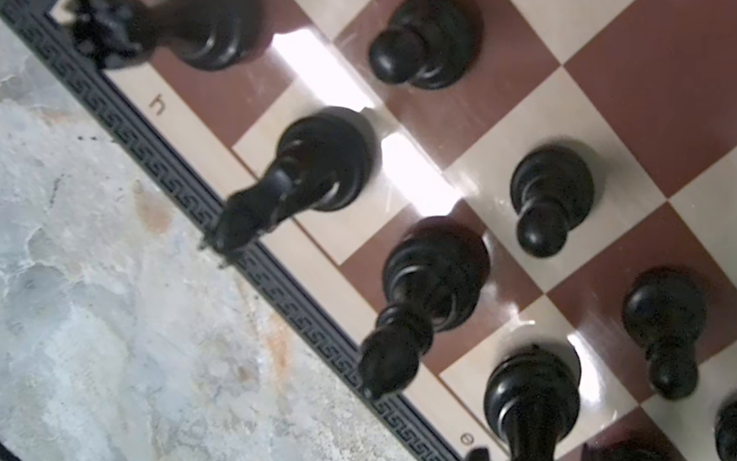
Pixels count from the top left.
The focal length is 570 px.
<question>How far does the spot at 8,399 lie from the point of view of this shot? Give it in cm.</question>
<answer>around 20.6 cm</answer>
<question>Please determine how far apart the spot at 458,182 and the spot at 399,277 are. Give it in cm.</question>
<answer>around 2.0 cm</answer>
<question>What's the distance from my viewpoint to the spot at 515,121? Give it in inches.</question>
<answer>around 4.0 in</answer>
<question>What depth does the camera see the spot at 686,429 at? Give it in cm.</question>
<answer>around 11.3 cm</answer>
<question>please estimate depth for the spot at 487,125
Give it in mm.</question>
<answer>around 105 mm</answer>
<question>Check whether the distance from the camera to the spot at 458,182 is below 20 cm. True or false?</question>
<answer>true</answer>
